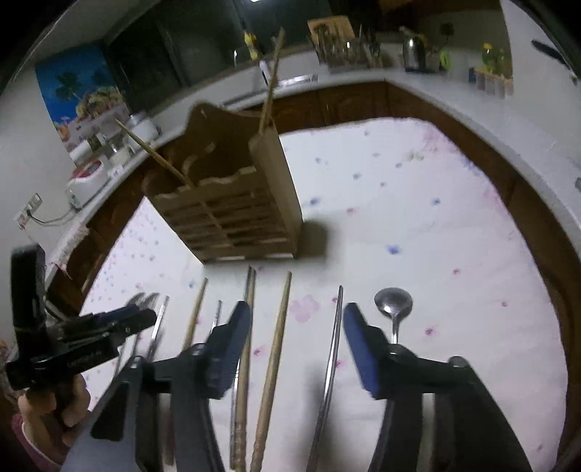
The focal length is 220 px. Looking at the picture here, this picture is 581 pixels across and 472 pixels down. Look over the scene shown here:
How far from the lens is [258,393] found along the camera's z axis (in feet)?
0.537

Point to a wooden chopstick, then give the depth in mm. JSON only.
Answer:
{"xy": [278, 334], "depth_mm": 197}

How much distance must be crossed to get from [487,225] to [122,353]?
515mm

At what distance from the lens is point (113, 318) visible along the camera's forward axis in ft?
0.558

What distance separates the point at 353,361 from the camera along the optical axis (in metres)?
0.162

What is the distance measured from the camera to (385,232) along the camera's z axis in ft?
0.784

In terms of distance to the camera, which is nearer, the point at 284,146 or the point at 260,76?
the point at 284,146

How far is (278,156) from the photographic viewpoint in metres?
0.210

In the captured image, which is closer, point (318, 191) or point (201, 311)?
point (201, 311)

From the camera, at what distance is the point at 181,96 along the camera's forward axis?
1.359m

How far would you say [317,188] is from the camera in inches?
12.87

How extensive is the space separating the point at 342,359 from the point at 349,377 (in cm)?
1.7

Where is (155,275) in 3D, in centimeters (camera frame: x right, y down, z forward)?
(-22.4, 4.3, 30.7)

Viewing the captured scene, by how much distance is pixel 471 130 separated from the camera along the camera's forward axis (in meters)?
0.318

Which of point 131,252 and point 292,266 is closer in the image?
point 292,266

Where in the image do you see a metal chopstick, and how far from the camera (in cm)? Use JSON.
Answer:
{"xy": [332, 356], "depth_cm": 17.1}

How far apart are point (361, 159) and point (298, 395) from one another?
0.353 metres

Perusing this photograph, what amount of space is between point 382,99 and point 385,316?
1.160m

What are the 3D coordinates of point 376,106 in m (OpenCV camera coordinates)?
(0.420, -0.741, 0.941)
